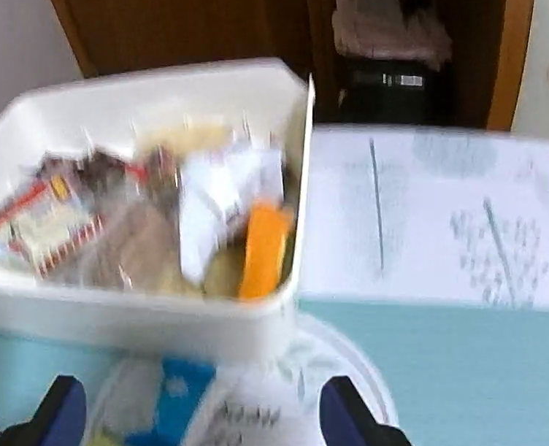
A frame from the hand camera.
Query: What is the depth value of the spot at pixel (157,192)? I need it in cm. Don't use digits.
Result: thirty-five centimetres
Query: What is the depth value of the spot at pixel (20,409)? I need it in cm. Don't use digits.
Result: twenty-seven centimetres
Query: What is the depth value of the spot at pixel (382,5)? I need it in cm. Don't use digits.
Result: one hundred eight centimetres
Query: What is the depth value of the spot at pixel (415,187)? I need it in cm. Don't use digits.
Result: thirty-eight centimetres
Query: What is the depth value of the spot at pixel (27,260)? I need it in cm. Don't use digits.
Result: twenty-nine centimetres
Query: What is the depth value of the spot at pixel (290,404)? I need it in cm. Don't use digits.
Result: twenty-six centimetres
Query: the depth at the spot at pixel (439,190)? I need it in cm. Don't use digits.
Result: thirty-seven centimetres
